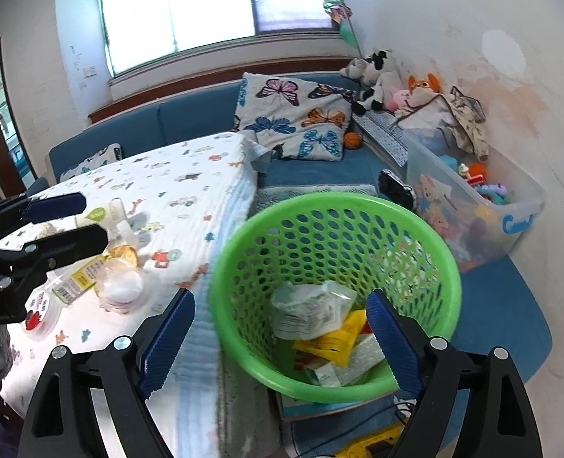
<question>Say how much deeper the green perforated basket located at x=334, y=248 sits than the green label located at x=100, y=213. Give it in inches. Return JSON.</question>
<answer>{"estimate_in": 3.8}</answer>
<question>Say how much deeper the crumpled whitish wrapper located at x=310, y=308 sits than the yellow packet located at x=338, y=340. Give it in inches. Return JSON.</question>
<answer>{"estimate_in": 2.2}</answer>
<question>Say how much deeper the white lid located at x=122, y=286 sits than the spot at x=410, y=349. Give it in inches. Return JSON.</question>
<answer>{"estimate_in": 6.2}</answer>
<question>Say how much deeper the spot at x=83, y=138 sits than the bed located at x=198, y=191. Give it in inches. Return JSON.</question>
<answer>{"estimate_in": 30.2}</answer>
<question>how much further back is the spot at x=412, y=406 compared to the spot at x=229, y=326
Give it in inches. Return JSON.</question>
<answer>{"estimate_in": 4.7}</answer>
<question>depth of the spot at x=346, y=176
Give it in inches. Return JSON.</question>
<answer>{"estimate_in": 38.0}</answer>
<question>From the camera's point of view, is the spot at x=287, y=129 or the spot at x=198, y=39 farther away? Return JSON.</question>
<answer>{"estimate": "spot at x=198, y=39"}</answer>
